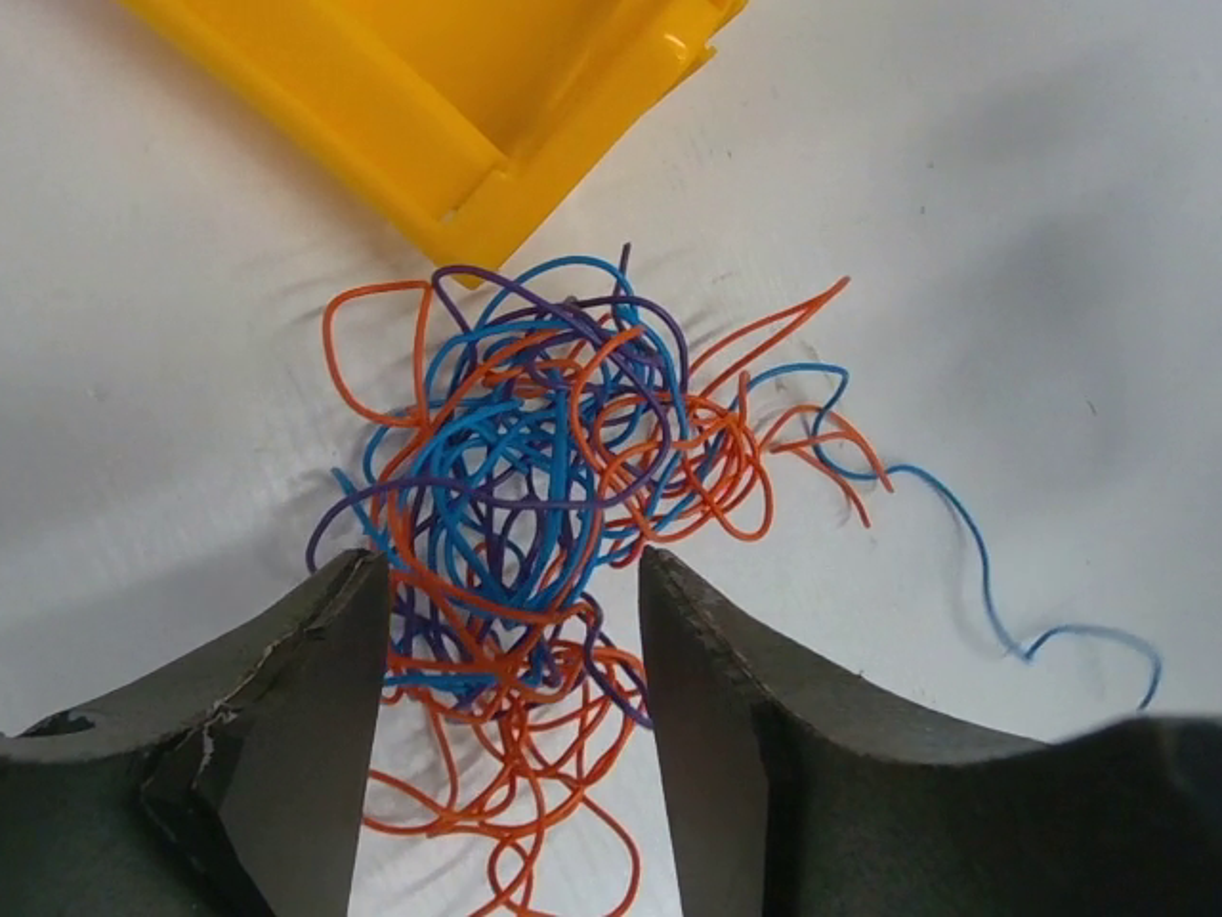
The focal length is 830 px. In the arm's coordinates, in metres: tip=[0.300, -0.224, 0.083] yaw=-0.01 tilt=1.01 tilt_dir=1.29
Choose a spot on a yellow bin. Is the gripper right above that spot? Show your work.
Yellow bin: at (400, 96)
Going straight down, the gripper lands at: (431, 564)
Gap right in the picture ~ -0.017 m
Gap up in the picture ~ 0.095 m
Picture right, in the arm's axes = (cos(yaw), sin(yaw)) = (cos(-0.01), sin(-0.01)) = (1.000, -0.010)
Picture up, in the arm's axes = (-sin(yaw), cos(yaw)) = (0.010, 1.000)
Move = gap right * picture right + gap up * picture up = -0.017 * (1.000, -0.010) + 0.095 * (0.010, 1.000) = (-0.016, 0.095) m
New position = tip + move = (0.300, -0.224) + (-0.016, 0.095) = (0.284, -0.129) m
Length of the move = sqrt((-0.016)**2 + 0.095**2) = 0.096 m
Lined up (within 0.02 m)? 0.096 >= 0.02, so no
